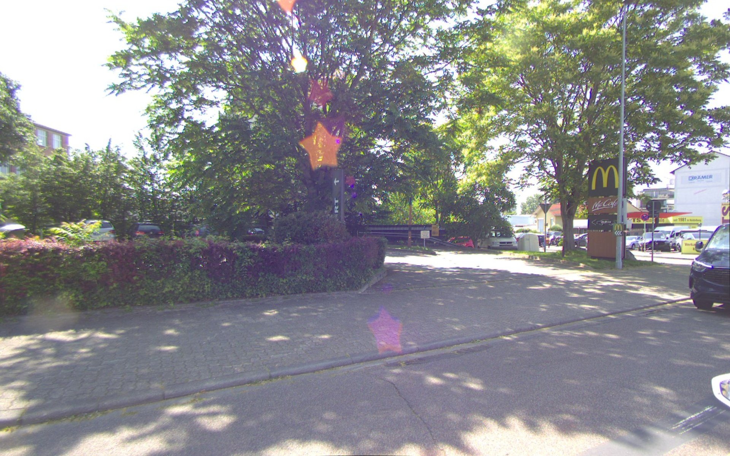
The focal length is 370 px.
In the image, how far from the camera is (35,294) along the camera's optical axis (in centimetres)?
556

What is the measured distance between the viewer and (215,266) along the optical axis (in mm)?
7052

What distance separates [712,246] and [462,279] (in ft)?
18.2

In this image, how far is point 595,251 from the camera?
16777mm

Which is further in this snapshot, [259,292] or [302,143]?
[302,143]

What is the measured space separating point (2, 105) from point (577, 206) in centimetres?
2729

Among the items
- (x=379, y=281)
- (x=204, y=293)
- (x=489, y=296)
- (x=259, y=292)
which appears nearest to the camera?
(x=204, y=293)

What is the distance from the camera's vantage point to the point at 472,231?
29641 mm

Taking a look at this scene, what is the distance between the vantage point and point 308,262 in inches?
310

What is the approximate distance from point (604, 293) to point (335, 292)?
21.6 feet

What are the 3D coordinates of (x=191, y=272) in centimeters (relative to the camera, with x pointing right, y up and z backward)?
(-314, -72, -666)

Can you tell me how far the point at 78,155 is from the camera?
25.4 metres

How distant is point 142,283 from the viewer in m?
6.30

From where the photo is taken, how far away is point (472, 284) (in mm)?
9860

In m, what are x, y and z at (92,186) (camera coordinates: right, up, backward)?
(-19.78, 3.04, -26.86)

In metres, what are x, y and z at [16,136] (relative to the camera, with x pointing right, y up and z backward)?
(-15.14, 3.89, -16.14)

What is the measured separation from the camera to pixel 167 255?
21.3 feet

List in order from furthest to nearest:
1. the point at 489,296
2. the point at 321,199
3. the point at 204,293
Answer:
the point at 321,199
the point at 489,296
the point at 204,293

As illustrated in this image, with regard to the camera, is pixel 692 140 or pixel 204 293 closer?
pixel 204 293

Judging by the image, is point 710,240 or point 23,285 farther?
point 710,240

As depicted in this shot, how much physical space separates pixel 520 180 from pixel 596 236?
4.17m

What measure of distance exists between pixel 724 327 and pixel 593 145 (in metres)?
11.3

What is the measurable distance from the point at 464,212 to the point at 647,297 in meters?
17.2
